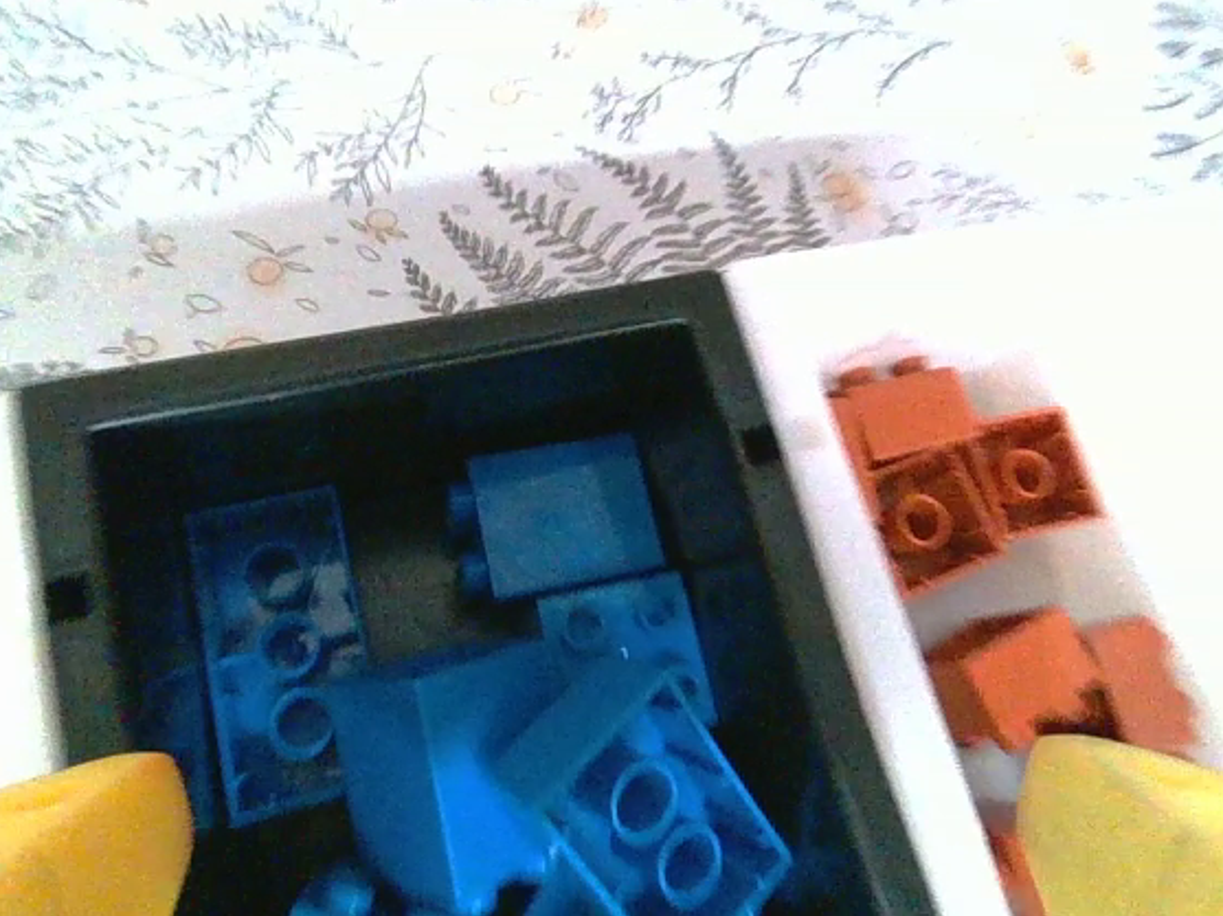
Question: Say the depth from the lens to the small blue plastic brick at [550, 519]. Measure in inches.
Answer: about 7.3 in

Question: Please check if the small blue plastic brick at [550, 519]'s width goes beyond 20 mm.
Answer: yes

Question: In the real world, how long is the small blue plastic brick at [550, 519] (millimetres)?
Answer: about 44 mm

